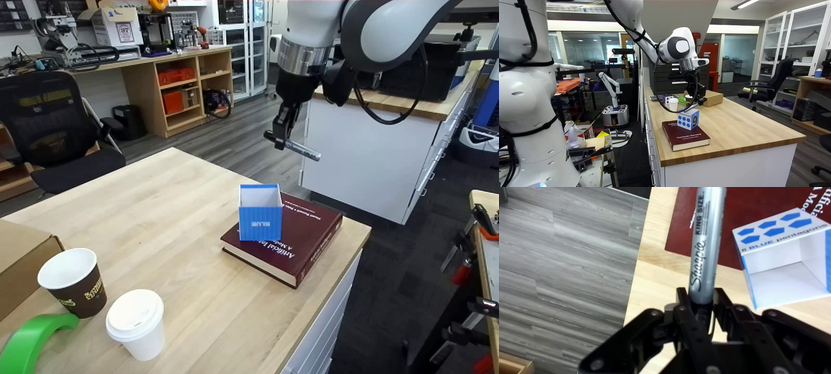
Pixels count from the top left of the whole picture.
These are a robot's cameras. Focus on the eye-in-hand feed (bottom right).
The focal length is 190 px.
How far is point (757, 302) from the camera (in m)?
0.273
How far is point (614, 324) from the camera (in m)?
1.855
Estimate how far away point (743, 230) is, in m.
0.282
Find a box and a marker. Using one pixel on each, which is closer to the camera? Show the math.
Box: pixel (781, 231), depth: about 22.6 cm
Marker: pixel (705, 244), depth: about 13.8 cm
Depths: 13.8 < 22.6
Closer: marker
